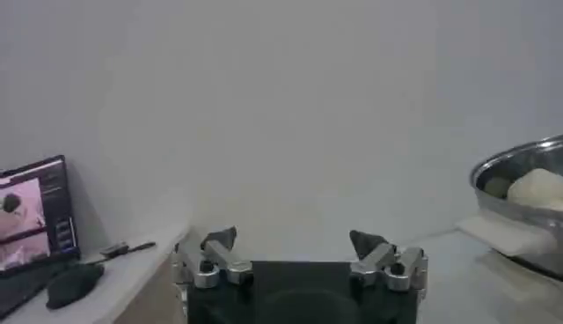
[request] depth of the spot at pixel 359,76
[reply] 649 mm
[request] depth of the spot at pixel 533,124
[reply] 651 mm
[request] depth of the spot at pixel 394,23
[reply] 627 mm
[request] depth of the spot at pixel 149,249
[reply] 583 mm
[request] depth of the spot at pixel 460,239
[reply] 656 mm
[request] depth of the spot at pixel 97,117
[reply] 676 mm
